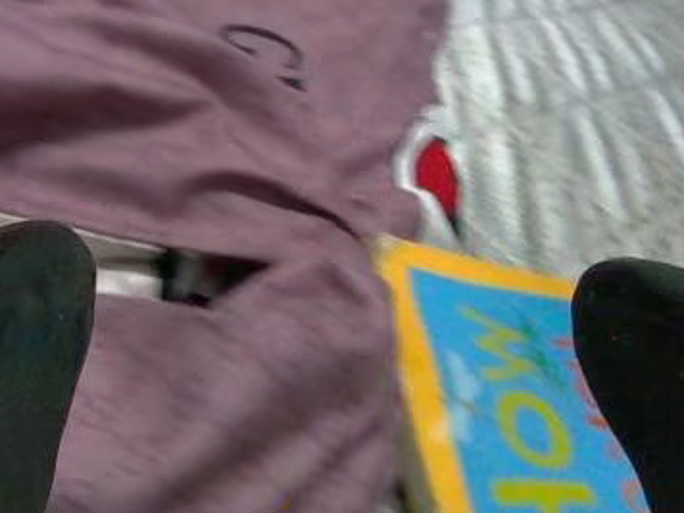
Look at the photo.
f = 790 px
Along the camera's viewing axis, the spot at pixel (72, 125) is twenty-four centimetres out.
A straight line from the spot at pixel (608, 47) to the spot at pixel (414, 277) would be forty centimetres long.
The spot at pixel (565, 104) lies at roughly fifty-two centimetres from the camera.
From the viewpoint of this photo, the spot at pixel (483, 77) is fifty centimetres away.
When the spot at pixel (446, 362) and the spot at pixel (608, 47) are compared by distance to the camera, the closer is the spot at pixel (446, 362).
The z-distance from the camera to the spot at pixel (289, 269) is twenty-four centimetres.
